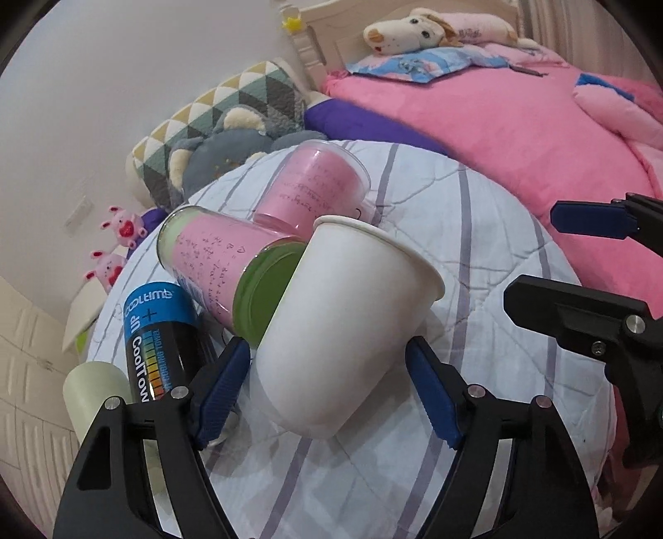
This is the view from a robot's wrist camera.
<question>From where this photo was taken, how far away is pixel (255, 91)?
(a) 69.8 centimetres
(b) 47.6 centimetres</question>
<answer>a</answer>
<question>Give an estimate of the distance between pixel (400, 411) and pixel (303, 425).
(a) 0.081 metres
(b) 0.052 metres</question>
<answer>b</answer>
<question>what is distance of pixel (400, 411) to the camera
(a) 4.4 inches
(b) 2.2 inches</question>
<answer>a</answer>
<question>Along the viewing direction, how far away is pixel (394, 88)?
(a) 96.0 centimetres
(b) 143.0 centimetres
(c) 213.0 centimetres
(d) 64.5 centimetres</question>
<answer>d</answer>
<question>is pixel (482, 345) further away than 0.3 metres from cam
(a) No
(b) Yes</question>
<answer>a</answer>
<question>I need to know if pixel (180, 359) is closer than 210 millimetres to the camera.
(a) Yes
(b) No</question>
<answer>a</answer>
